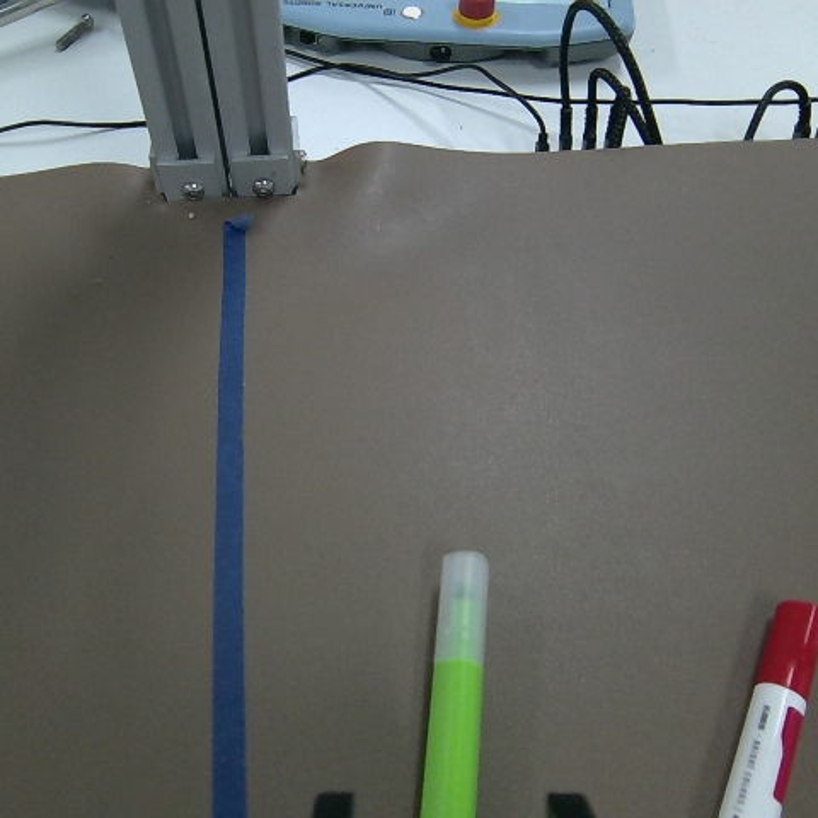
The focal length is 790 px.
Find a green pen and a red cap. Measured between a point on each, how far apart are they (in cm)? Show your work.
Green pen: pixel (452, 762), depth ≈ 23.0 cm
Red cap: pixel (793, 648), depth ≈ 24.8 cm
Difference across the image ≈ 11.3 cm
Depth difference = 24.8 - 23.0 = 1.8 cm
Distance = √(difference across the image² + depth difference²) = √(11.3² + 1.8²) = 11.4 cm
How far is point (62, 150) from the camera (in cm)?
57.5
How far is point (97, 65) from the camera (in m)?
0.64
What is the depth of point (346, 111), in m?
0.60
